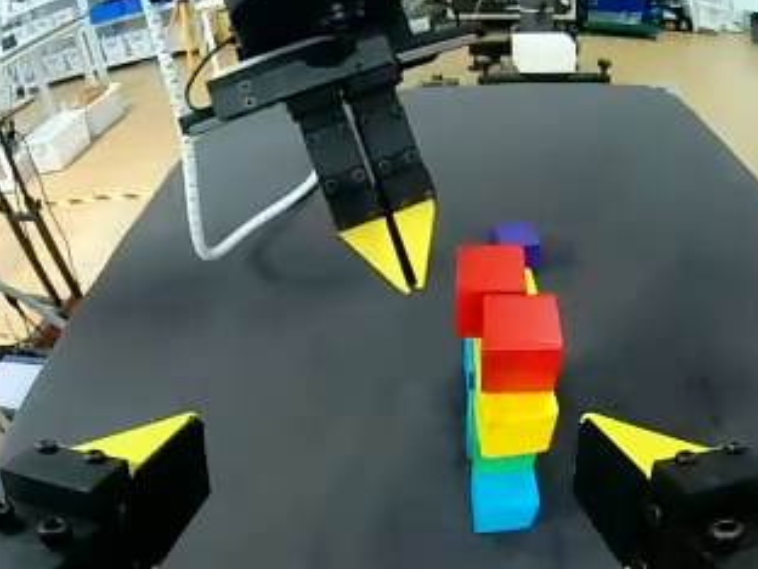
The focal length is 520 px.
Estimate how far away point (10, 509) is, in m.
0.052
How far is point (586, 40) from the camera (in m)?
3.453
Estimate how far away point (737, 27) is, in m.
3.814
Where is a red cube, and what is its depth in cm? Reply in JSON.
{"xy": [521, 346], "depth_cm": 18.7}
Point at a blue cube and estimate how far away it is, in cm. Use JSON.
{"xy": [504, 497], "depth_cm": 22.0}
